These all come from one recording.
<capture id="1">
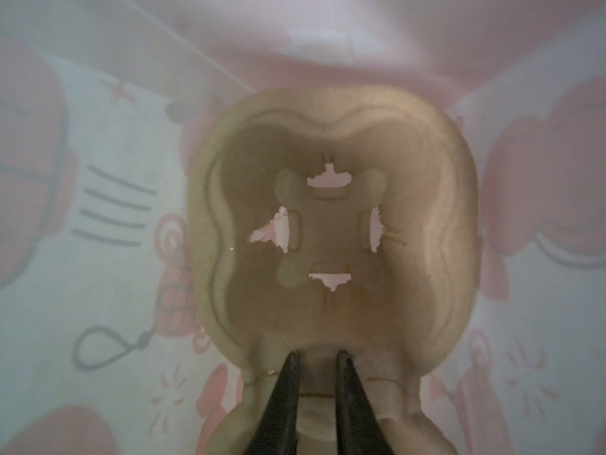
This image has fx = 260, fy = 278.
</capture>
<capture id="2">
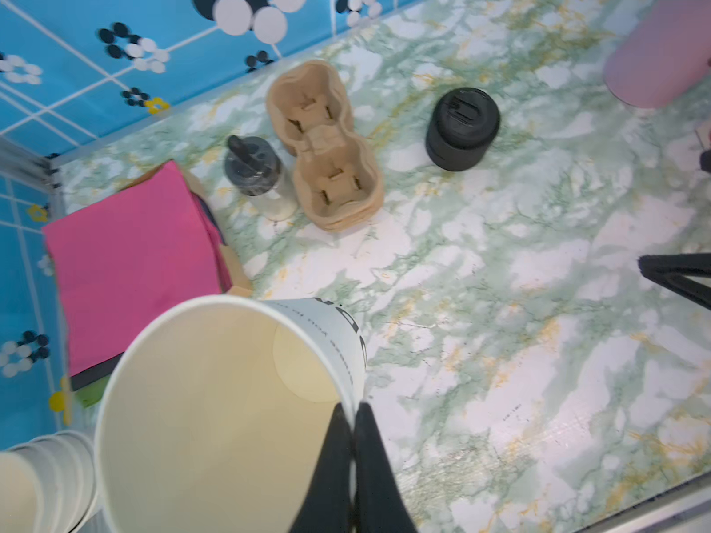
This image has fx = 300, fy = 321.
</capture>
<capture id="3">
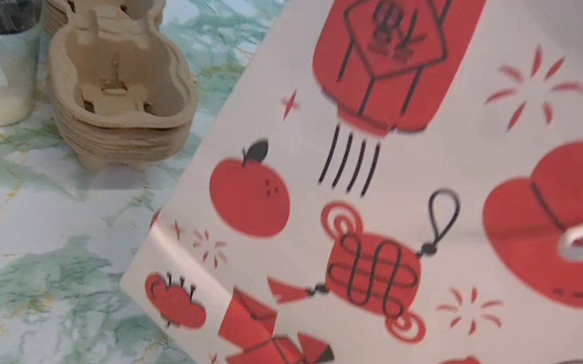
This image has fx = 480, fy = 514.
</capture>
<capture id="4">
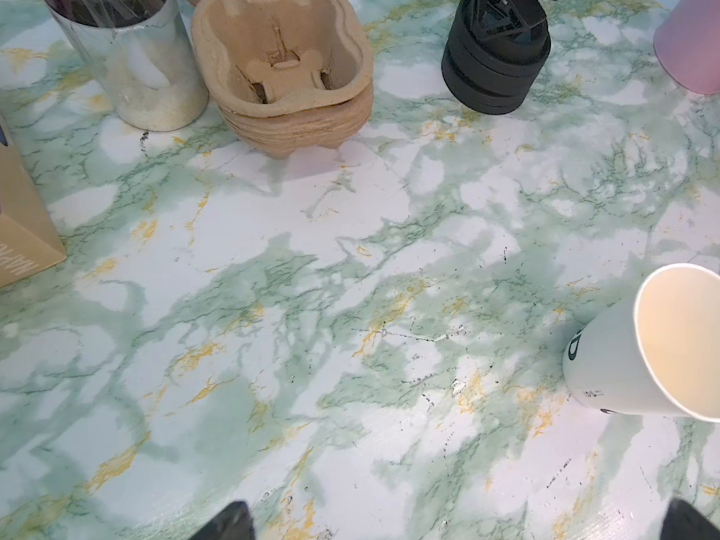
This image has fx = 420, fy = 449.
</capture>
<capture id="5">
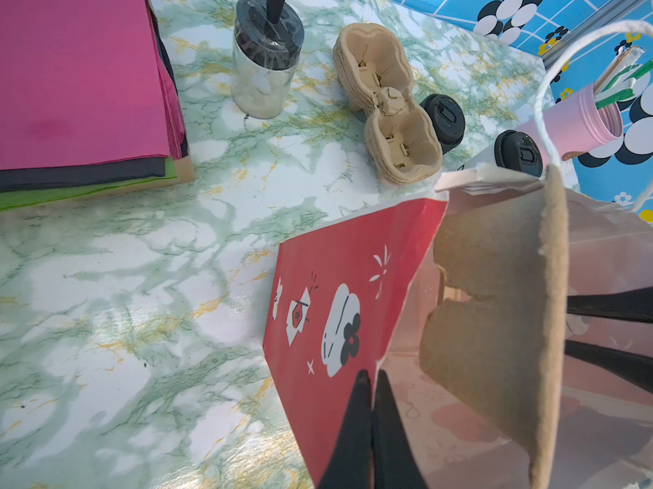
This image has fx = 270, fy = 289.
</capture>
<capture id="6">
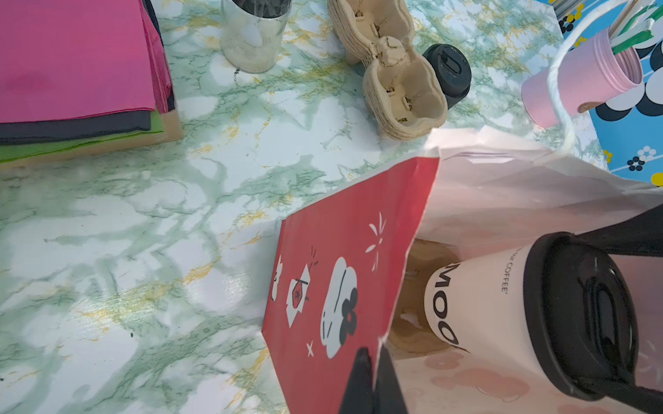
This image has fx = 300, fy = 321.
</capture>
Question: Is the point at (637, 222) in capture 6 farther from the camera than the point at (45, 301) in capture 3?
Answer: No.

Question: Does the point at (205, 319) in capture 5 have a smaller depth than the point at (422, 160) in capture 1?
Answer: No.

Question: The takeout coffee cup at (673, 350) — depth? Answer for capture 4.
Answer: Roughly 26.3 cm.

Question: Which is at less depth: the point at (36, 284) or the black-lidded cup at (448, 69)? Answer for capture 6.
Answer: The point at (36, 284).

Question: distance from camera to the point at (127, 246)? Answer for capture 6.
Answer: Roughly 29.3 cm.

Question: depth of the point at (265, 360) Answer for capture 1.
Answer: Roughly 9.8 cm.

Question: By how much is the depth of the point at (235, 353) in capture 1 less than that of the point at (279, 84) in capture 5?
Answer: 20.4 cm.

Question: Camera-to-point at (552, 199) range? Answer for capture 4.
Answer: Roughly 35.8 cm.

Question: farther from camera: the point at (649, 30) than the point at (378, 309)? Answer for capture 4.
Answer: Yes.

